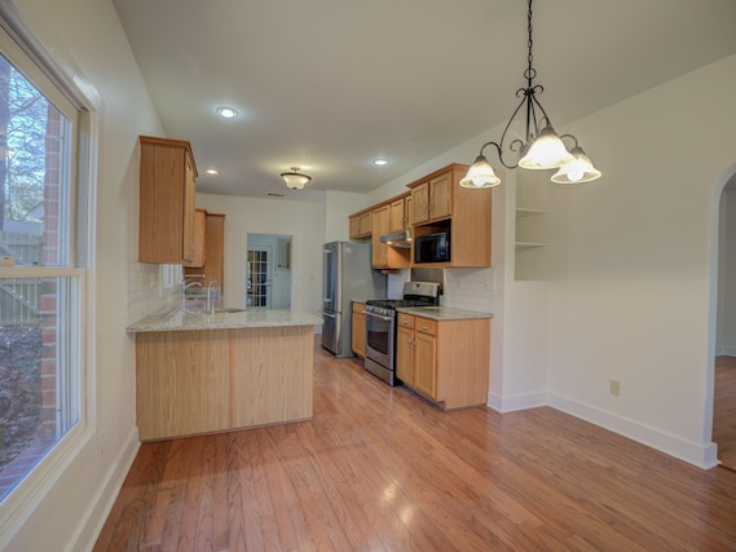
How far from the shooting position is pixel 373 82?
2.57m

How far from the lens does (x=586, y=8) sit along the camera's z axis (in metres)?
1.89

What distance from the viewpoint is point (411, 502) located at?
193cm

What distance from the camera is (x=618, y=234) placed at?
2.89m

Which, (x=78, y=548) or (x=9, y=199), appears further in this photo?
(x=78, y=548)

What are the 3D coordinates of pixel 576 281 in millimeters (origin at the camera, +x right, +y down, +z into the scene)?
(1880, 48, 3214)

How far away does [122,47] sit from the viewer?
6.58 feet

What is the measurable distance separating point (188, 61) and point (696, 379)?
4080 millimetres

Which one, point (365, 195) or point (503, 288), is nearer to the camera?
point (503, 288)

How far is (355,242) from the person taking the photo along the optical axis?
542 cm

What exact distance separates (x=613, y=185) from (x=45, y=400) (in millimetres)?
3867

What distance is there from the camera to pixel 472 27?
2027 mm

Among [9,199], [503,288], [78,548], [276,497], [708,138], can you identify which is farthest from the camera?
[503,288]

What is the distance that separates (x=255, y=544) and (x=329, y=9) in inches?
107

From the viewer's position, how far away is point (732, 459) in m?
2.49

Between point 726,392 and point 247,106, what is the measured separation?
226 inches

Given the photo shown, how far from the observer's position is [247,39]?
2.10 metres

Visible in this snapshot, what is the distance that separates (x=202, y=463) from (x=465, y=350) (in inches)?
92.0

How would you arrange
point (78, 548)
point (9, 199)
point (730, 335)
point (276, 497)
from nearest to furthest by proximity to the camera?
point (9, 199) → point (78, 548) → point (276, 497) → point (730, 335)

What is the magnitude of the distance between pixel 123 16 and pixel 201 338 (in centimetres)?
205

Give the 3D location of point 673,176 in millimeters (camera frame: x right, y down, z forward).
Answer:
(2179, -712, 2565)

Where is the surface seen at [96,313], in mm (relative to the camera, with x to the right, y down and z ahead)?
(-1331, 184, 1645)

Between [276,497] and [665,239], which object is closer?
[276,497]
